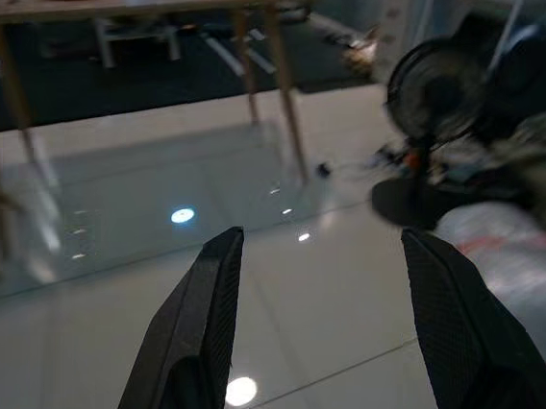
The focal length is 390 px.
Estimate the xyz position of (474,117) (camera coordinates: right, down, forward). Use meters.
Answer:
(0.585, -0.253, 1.113)

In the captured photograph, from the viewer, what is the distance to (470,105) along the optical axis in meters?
1.113

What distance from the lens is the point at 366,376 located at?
924 millimetres

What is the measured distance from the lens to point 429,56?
113.1 cm

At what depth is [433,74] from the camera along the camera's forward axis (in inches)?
44.93

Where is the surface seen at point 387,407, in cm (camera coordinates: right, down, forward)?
(25.4, 44.8, 87.5)

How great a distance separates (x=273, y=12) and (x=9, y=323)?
3.735 feet

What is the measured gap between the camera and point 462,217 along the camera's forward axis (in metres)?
1.018

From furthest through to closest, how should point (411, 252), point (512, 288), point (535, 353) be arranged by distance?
1. point (512, 288)
2. point (411, 252)
3. point (535, 353)

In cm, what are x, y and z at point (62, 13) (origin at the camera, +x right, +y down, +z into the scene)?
(-50.5, -45.7, 92.6)

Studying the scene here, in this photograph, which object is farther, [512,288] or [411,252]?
[512,288]

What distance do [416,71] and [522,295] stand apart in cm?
68.4

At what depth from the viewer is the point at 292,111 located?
1392 mm

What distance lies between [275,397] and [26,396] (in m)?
0.550

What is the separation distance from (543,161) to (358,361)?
0.699m

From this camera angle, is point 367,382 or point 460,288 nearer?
point 460,288

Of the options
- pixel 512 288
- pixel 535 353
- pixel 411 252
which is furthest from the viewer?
pixel 512 288

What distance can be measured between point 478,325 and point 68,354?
108.4 centimetres

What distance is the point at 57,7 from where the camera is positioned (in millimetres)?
954

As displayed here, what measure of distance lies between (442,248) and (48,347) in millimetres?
1110

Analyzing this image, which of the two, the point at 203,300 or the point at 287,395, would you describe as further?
the point at 287,395

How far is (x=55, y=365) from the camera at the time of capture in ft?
3.082

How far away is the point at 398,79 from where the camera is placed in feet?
3.885
